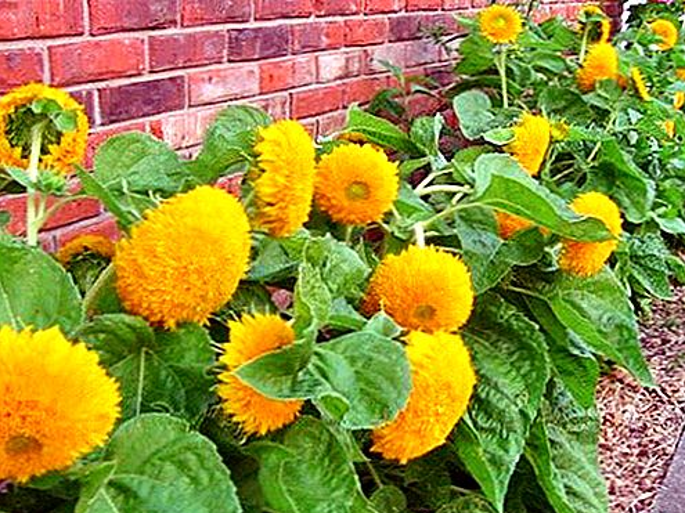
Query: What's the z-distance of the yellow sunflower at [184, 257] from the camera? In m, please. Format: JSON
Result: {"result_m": 2.092}
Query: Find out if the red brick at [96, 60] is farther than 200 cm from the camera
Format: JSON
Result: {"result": true}
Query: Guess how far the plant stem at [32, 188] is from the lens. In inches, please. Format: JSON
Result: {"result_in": 85.5}
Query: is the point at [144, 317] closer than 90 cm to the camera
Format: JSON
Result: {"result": false}
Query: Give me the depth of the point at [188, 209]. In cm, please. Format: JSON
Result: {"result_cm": 211.1}
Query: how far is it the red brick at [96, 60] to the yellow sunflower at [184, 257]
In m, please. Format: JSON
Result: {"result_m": 1.084}
